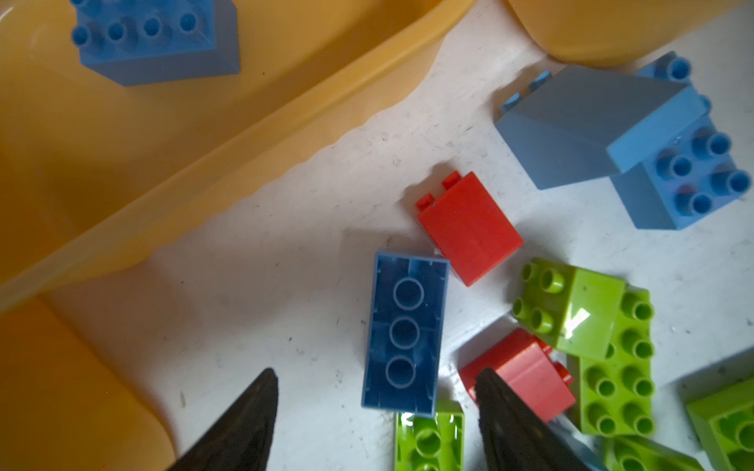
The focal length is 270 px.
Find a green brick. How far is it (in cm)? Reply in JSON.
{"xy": [428, 439], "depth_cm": 12.9}
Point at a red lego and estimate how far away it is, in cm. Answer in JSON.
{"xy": [475, 236], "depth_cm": 11.9}
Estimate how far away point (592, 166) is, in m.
0.093
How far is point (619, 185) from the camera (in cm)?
12.6
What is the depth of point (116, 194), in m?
0.139
